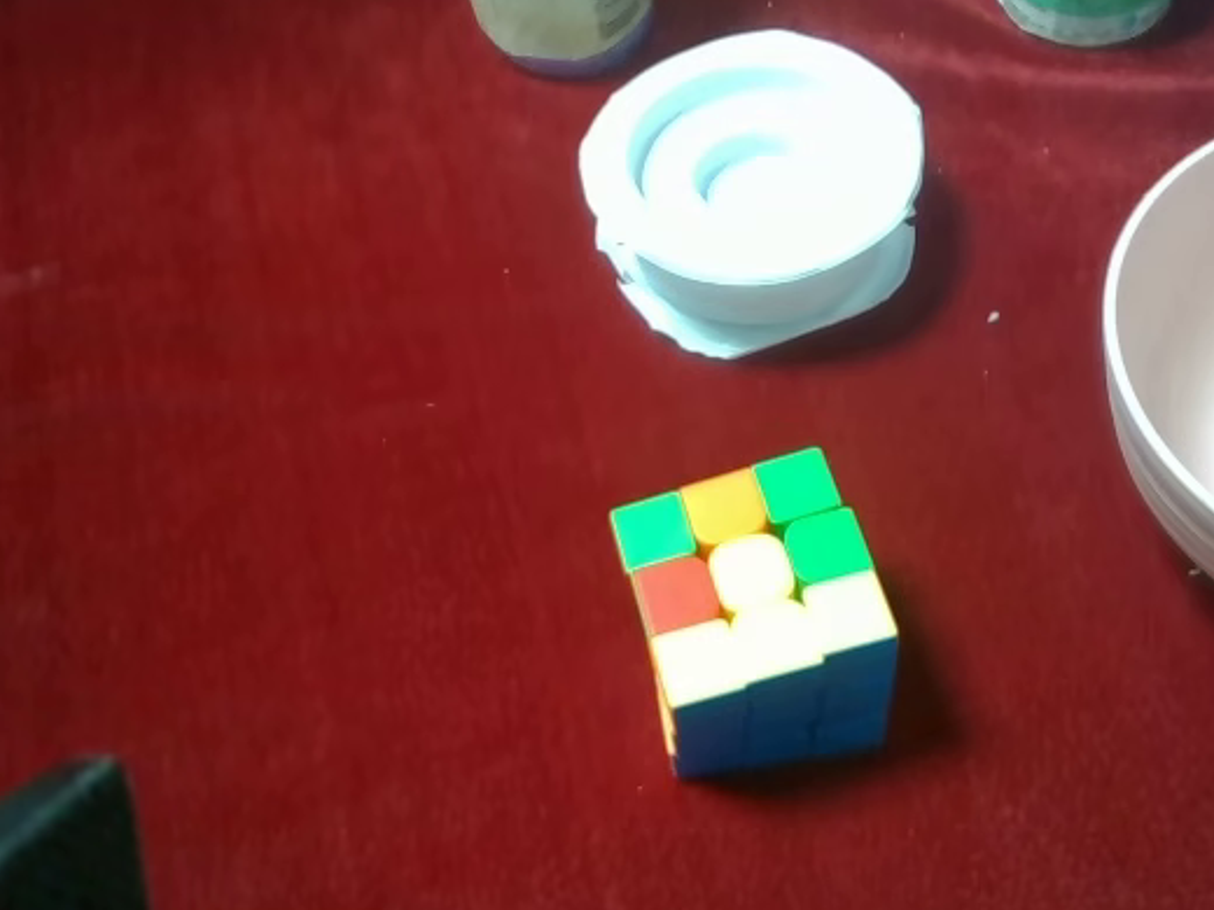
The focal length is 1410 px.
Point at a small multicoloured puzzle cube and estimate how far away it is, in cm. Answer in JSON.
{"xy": [766, 619], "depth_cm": 32.1}
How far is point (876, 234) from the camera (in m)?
0.403
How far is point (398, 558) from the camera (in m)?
0.401
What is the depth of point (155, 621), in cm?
39.7
